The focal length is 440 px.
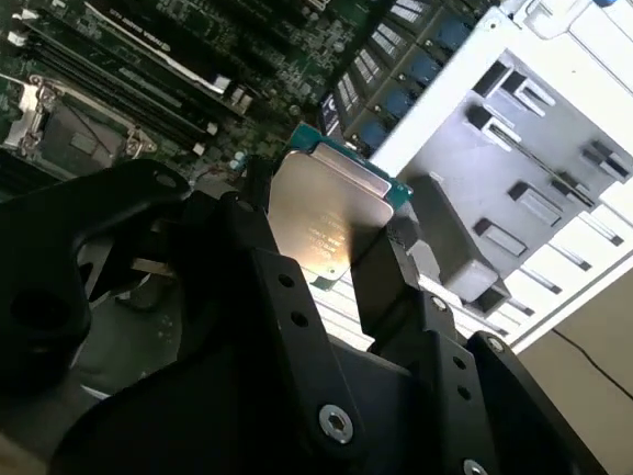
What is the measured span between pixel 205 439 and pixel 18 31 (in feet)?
1.132

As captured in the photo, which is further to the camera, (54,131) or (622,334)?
(622,334)

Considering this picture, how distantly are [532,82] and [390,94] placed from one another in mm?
175

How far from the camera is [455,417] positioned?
77 mm

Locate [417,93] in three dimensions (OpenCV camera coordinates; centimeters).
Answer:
(5.1, -7.3, 21.9)

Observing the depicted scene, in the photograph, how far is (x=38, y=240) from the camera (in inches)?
2.79

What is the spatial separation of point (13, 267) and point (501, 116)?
383 millimetres

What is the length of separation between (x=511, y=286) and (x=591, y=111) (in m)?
0.198

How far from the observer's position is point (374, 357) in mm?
92

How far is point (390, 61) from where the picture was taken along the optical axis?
23.9 cm

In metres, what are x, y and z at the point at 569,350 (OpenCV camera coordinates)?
(1.012, 0.451, 1.749)

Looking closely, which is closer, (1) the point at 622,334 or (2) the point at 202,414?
(2) the point at 202,414

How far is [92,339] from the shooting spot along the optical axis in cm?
33.4

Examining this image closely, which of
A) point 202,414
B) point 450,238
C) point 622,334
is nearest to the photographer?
point 202,414

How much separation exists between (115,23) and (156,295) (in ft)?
0.798

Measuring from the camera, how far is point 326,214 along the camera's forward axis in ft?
0.472

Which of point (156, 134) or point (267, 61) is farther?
point (156, 134)

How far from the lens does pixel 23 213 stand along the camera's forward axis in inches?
2.92

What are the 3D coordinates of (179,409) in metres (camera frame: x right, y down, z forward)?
(-0.020, 0.025, 0.063)

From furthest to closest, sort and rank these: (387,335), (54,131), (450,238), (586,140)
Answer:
(586,140) > (54,131) > (450,238) > (387,335)

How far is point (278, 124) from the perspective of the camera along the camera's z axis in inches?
13.85

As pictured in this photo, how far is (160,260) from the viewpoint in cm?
10.1

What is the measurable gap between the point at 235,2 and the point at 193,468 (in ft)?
1.036
